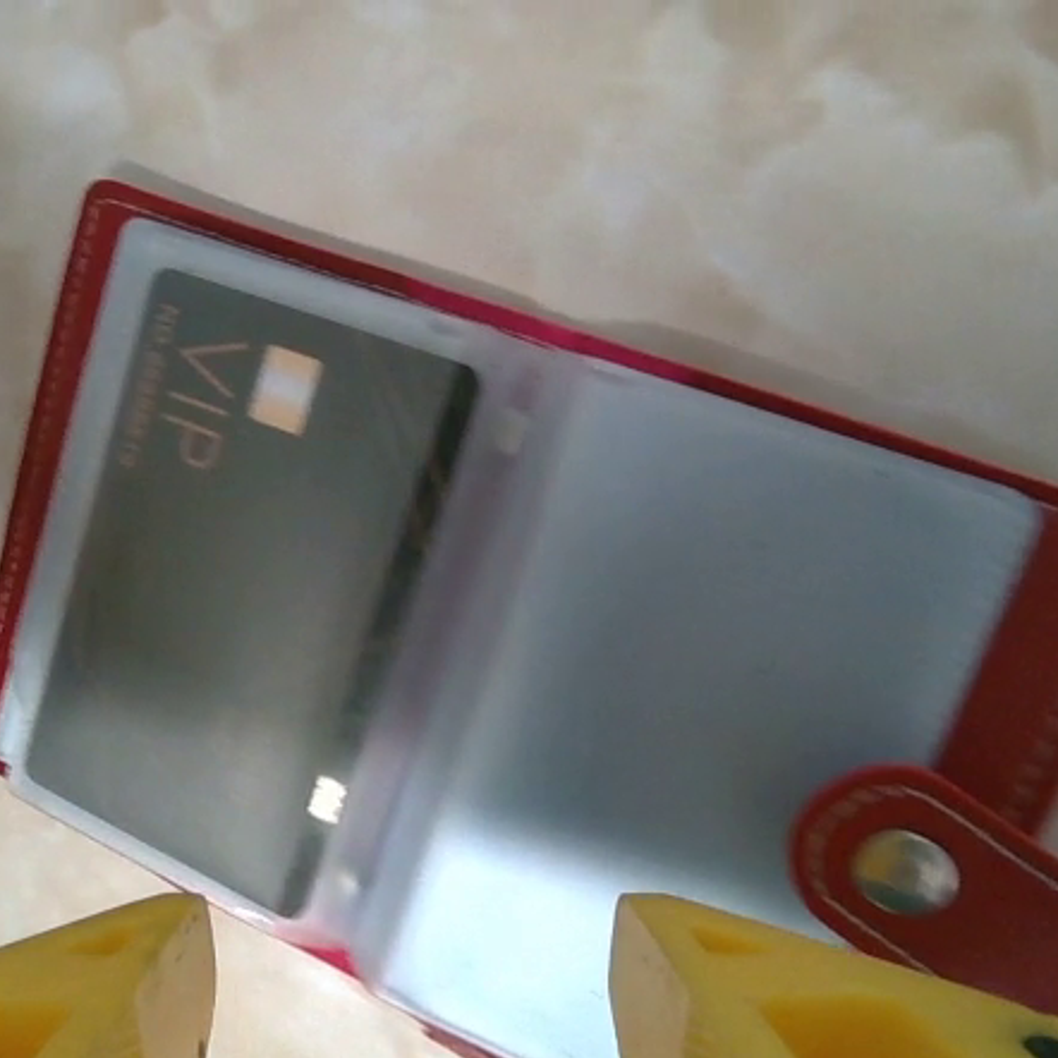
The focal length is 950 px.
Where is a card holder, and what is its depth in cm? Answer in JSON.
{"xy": [716, 647], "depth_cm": 12.0}
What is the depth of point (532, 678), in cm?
12.9
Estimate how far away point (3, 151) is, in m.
0.17
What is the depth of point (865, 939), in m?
0.11
